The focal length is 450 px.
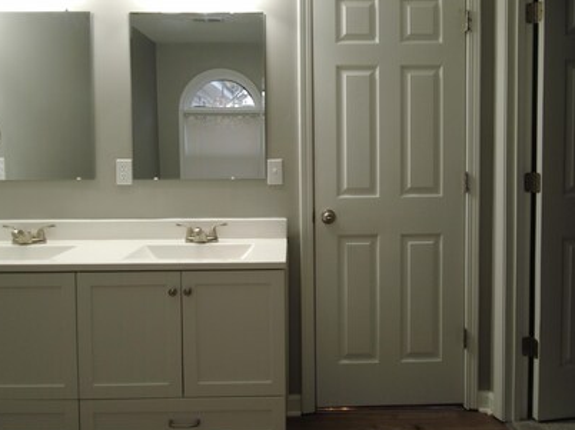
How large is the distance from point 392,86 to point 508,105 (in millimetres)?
520

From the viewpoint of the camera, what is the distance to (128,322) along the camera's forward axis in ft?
5.76

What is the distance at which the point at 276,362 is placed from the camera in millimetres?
1763

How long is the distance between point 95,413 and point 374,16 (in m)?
2.05

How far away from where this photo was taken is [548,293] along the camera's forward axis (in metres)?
2.03

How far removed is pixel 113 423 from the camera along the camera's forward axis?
1.82 meters

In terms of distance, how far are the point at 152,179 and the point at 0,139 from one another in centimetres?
73

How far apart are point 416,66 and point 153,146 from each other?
1309mm

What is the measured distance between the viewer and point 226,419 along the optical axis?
1.81 m

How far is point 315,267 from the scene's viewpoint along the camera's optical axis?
2.18 meters

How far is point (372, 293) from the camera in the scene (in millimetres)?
2205

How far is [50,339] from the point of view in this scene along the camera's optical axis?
1766 mm

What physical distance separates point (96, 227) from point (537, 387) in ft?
7.20

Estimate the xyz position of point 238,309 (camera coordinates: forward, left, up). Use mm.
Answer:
(1738, 185, -349)

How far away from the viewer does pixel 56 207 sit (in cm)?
218

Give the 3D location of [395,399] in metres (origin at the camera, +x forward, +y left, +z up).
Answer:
(2.28, -0.53, -0.89)

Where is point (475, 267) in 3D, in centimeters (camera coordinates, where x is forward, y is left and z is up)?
(215, -90, -25)

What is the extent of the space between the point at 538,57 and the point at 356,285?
4.35ft
